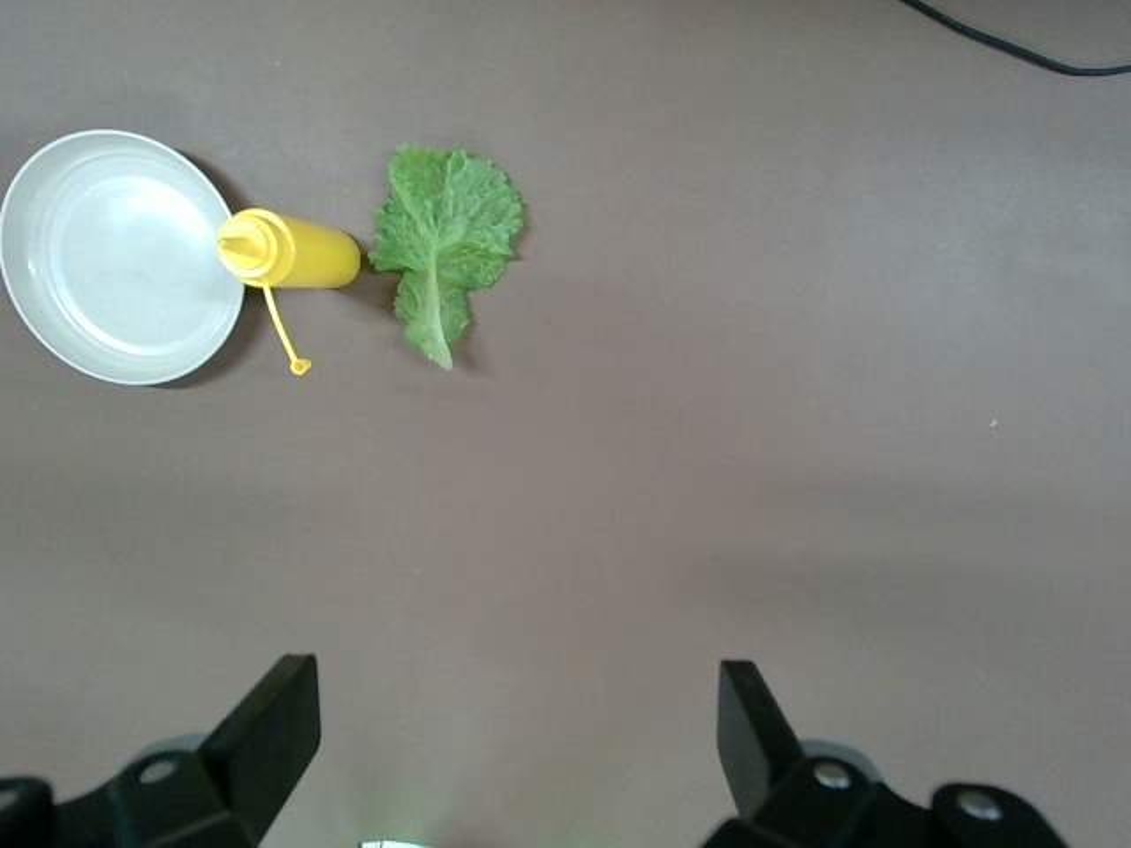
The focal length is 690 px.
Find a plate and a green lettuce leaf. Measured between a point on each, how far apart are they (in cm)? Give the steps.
Plate: pixel (115, 278), depth ≈ 56.5 cm
Green lettuce leaf: pixel (449, 219), depth ≈ 53.8 cm
Difference across the image ≈ 28.7 cm
Depth difference = 56.5 - 53.8 = 2.7 cm
Distance = √(difference across the image² + depth difference²) = √(28.7² + 2.7²) = 28.8 cm
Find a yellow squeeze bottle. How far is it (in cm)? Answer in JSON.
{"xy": [276, 251], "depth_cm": 42.0}
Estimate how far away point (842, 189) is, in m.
0.538
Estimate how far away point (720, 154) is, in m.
0.536
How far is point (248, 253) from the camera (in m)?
0.411
